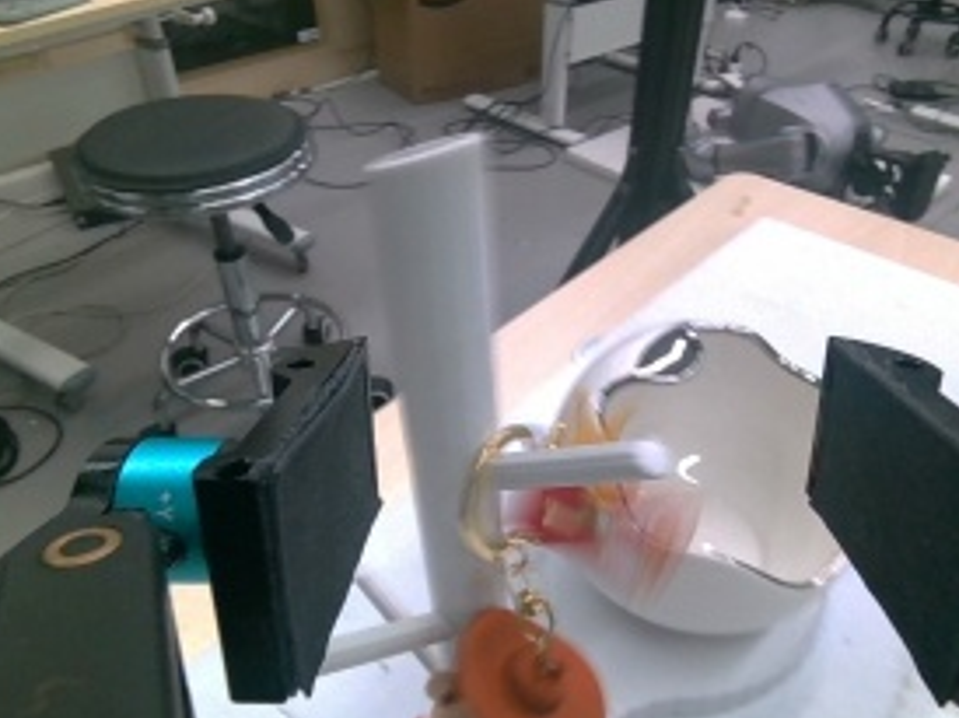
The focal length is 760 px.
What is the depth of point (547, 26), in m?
2.198
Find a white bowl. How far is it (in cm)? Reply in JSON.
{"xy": [694, 362], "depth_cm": 31.7}
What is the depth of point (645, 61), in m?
1.365
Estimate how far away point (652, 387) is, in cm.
30.4
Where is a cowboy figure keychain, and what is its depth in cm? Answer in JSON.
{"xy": [519, 702], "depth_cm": 18.5}
